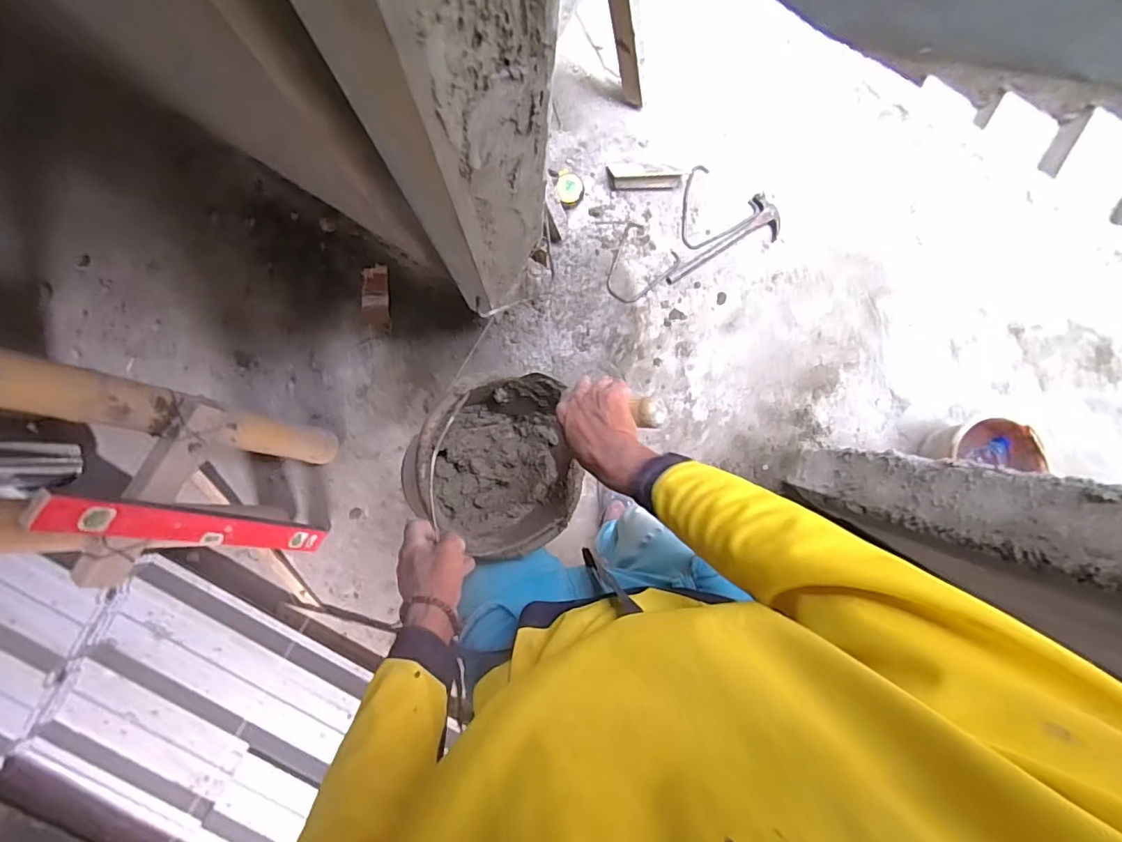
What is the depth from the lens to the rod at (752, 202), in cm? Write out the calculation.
Edge pixels: (681, 205), (765, 205)
Actual size across the line of sight ≈ 21.6 cm
Size in the image = 765 - 681 = 84 px
Focal length ≈ 520 px
Distance from the camera = focal length × actual size / size in the image = 520 × 21.6 / 84 = 133.7 cm
